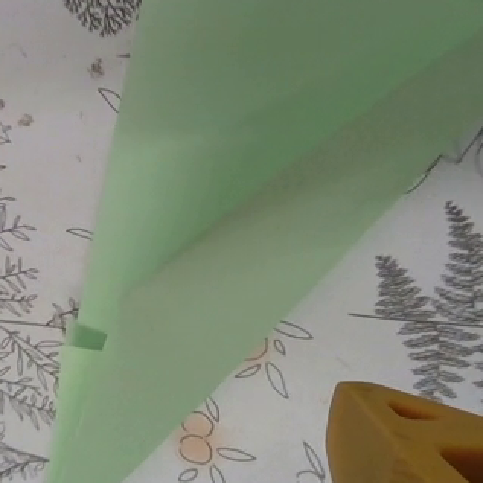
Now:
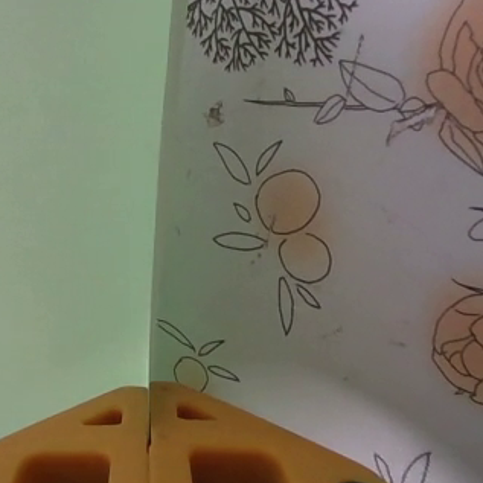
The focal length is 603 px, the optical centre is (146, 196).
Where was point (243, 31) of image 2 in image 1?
[109, 6]
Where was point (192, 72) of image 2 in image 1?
[73, 39]
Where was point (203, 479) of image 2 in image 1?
on the gripper
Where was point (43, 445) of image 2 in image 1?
on the gripper
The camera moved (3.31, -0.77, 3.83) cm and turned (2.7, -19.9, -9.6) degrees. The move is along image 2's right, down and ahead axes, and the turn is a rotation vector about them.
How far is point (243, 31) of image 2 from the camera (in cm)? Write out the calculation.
Same point in image 1: (109, 6)
Lens distortion: small
Without the rotation = (109, 6) rotated by (-2.7, 19.9, 9.6) degrees = (353, 43)
Shift in x = 353 - 243 = 110 px
Pixels from centre = 353 - 146 = 207 px
Depth = (focal length * move right - pixels from centre * move ahead) / shift = (603 * 3.31 - 207 * 3.83) / 110 = (1995.93 - 792.81) / 110 = 1203.12 / 110 = 10.9 cm
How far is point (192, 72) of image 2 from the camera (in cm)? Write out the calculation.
Same point in image 1: (73, 39)
Lens distortion: small
Without the rotation = (73, 39) rotated by (-2.7, 19.9, 9.6) degrees = (310, 73)
Shift in x = 310 - 192 = 118 px
Pixels from centre = 310 - 146 = 164 px
Depth = (focal length * move right - pixels from centre * move ahead) / shift = (603 * 3.31 - 164 * 3.83) / 118 = (1995.93 - 628.12) / 118 = 1367.81 / 118 = 11.6 cm
